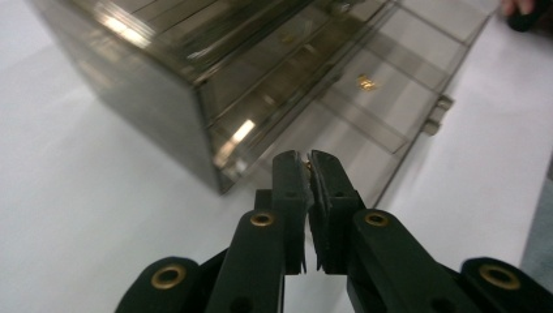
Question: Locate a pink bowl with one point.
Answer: This photo doesn't show any pink bowl.

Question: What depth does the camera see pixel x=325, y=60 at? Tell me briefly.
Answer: Close to 9.7 in.

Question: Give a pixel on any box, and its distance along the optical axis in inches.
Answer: x=196, y=59, 4.3 in

